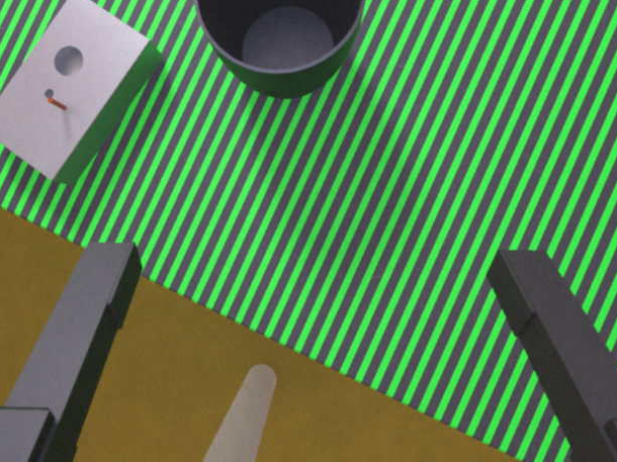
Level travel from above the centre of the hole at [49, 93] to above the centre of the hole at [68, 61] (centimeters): 3 cm
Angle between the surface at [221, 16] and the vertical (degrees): 10°
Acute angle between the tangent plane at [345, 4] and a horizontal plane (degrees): 79°
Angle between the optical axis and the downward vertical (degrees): 2°
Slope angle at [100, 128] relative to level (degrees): 90°
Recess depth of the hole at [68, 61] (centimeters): 1 cm
